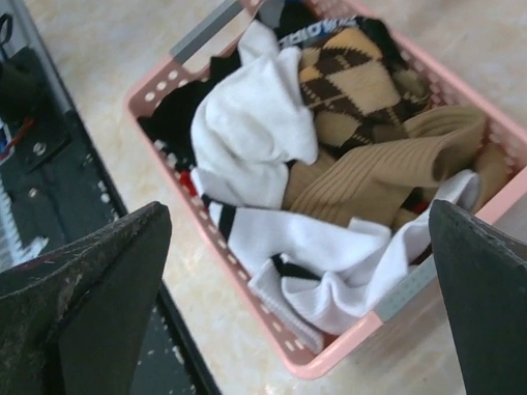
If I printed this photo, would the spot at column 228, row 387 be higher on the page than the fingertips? No.
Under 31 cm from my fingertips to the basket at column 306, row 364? Yes.
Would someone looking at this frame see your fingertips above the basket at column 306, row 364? Yes.
